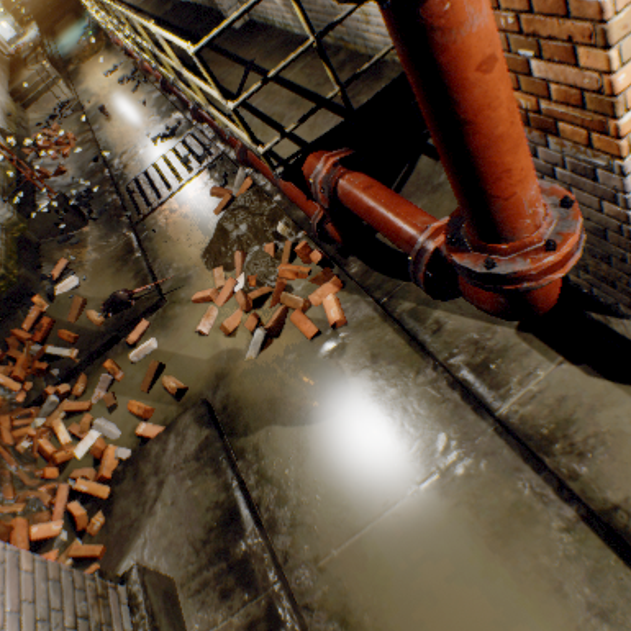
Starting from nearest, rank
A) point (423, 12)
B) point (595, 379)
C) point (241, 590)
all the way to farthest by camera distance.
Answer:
point (423, 12) → point (595, 379) → point (241, 590)

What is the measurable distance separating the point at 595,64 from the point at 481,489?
2.37m

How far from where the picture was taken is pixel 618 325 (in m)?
2.88

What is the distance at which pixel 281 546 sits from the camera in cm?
363

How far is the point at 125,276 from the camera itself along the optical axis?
625 cm

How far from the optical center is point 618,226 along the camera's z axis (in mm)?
2384

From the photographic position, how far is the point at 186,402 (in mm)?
4762

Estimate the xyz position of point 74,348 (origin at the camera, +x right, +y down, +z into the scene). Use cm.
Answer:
(-280, 37, 579)

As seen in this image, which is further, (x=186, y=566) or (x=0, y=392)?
(x=0, y=392)

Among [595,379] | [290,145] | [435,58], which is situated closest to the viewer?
[435,58]

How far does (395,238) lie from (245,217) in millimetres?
3473

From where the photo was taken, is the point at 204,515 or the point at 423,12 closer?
the point at 423,12

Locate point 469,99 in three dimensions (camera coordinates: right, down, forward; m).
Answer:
(0.36, -0.52, 1.26)

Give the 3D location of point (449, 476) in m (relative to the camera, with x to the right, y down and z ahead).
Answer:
(0.79, 0.96, 3.42)

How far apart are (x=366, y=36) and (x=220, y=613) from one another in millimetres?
4622

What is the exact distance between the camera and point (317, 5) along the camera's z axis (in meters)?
4.91

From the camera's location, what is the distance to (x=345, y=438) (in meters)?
3.87

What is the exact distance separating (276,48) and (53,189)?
5.18 m

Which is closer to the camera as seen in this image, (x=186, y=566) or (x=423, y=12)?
(x=423, y=12)

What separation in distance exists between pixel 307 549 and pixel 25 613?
1.70 m

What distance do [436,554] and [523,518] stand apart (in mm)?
517

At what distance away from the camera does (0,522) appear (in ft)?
14.1

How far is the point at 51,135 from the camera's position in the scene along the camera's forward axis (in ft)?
36.0
